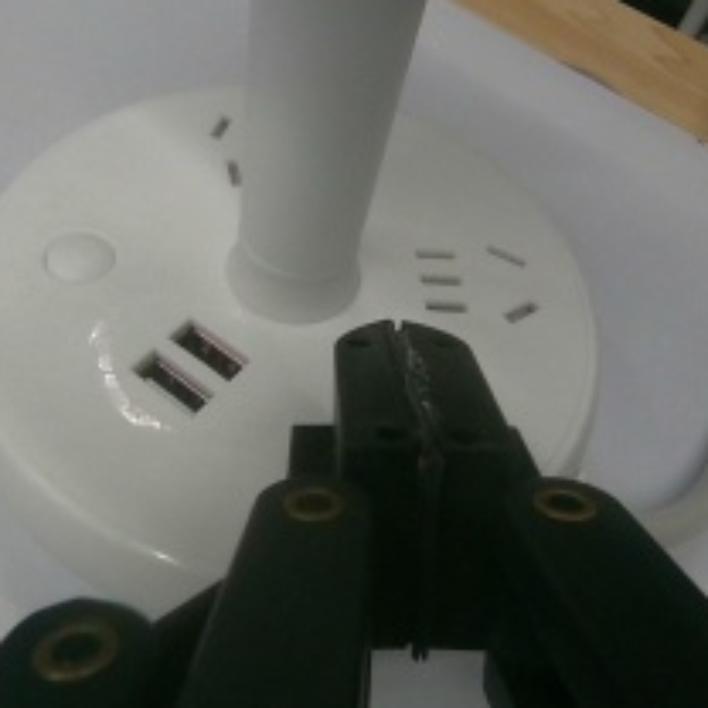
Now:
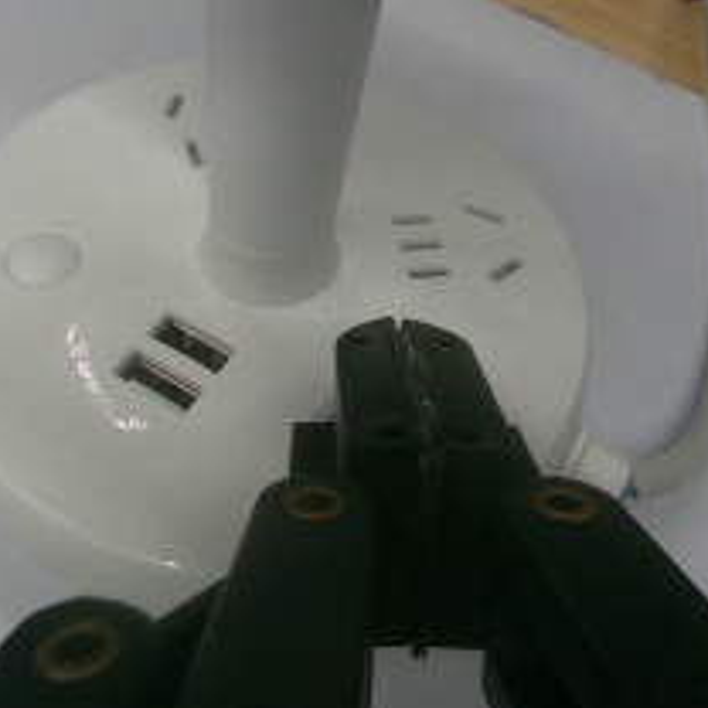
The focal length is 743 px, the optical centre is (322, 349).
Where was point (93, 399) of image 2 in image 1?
[110, 393]
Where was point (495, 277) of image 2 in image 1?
[510, 317]
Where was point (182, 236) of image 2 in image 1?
[212, 249]
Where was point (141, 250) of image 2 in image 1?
[172, 258]
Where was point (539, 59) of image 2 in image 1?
[583, 113]
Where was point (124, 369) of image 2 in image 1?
[142, 367]
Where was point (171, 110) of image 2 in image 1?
[217, 131]
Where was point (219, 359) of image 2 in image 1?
[233, 367]
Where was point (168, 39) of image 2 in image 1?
[225, 64]
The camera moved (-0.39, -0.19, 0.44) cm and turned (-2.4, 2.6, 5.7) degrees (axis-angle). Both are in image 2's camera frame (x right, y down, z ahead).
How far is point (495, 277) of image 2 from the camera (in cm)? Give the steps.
Same point in image 1: (510, 317)
Lens distortion: small
With the camera's turn undone = (510, 317) rotated by (2.4, -2.6, -5.7) degrees = (469, 270)
Shift in x = 469 − 495 = -26 px
Pixels from centre = 469 − 322 = 147 px
Depth = (focal length × move right − pixels from centre × move ahead) / shift = (743 × (-0.39) − 147 × 0.44) / (-26) = (-289.77 − 64.68) / (-26) = -354.45 / (-26) = 13.6 cm
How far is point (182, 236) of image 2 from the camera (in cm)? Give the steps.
Same point in image 1: (212, 249)
Lens distortion: small
With the camera's turn undone = (212, 249) rotated by (2.4, -2.6, -5.7) degrees = (165, 230)
Shift in x = 165 − 182 = -17 px
Pixels from centre = 165 − 322 = -157 px
Depth = (focal length × move right − pixels from centre × move ahead) / shift = (743 × (-0.39) − (-157) × 0.44) / (-17) = (-289.77 − (-69.08)) / (-17) = -220.69 / (-17) = 13.0 cm
